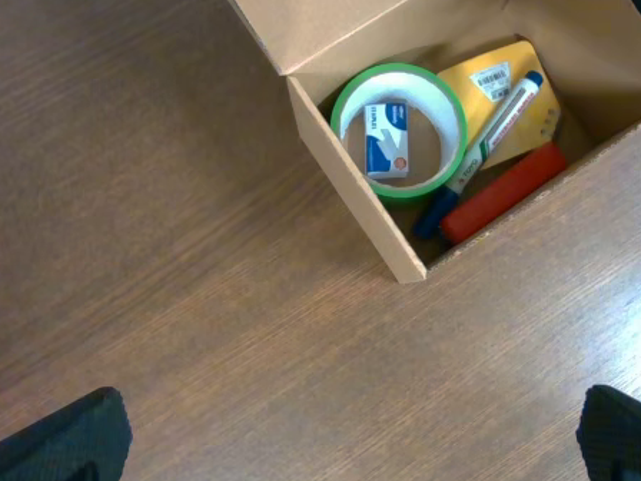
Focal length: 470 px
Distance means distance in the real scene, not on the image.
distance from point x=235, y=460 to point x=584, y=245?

Around 29.9 cm.

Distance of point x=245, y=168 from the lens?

Point x=245, y=168 sits about 35.3 cm away.

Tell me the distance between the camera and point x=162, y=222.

Point x=162, y=222 sits about 35.2 cm away.

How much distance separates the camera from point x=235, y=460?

I'd estimate 33.0 cm.

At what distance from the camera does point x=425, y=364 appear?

Depth: 33.0 cm.

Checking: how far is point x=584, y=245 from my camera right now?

I'd say 33.2 cm.

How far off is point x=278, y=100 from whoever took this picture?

About 35.8 cm from the camera.

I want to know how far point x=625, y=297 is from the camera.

I'd say 32.6 cm.

